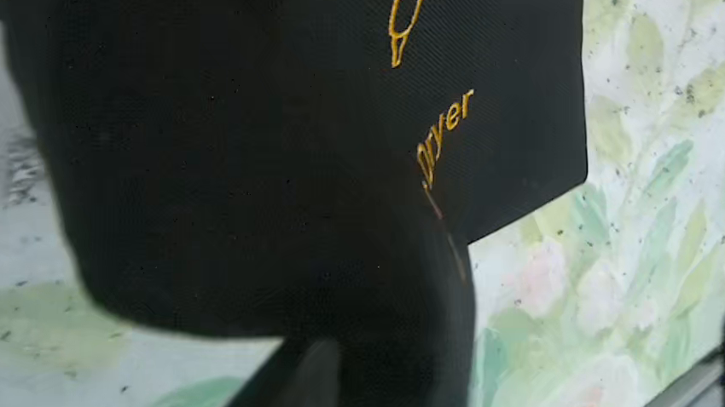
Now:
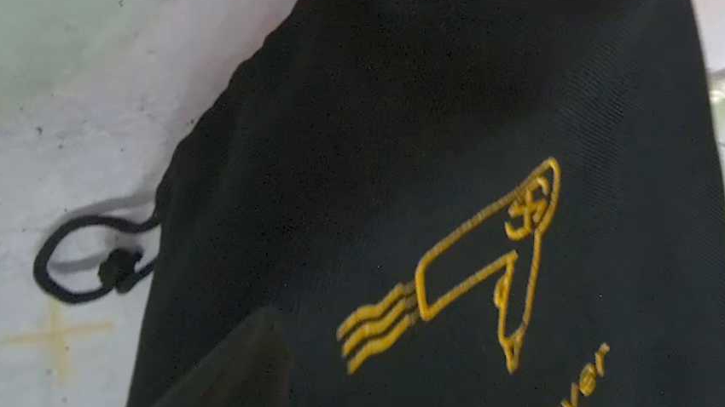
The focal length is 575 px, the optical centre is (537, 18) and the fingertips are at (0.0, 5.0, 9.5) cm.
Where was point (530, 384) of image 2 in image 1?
[407, 91]
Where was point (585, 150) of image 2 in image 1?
out of view
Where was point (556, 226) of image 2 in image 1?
out of view
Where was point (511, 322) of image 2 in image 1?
[401, 15]
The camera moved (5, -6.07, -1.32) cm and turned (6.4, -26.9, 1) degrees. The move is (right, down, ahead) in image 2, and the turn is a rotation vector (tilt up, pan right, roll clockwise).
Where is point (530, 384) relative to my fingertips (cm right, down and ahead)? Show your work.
Same point in image 1: (407, 91)
Lens distortion: small, but non-square pixels can throw off triangulation
Estimated depth ≈ 16.6 cm
Right of the camera ≈ -0.2 cm
Down from the camera ≈ 9.9 cm
From the fingertips = (right, down, depth) − fingertips = (-0.2, 9.9, 16.6) − (0.0, 5.0, 9.5) = (-0.2, 4.9, 7.1) cm
Between the fingers? no
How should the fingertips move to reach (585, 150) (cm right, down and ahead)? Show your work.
Same point in image 1: out of view, so can't triangulate
Estimated depth ≈ 17.6 cm
Right of the camera ≈ 1.5 cm
Down from the camera ≈ 3.8 cm
From the fingertips = (right, down, depth) − fingertips = (1.5, 3.8, 17.6) − (0.0, 5.0, 9.5) = (1.5, -1.2, 8.1) cm
Between the fingers? no
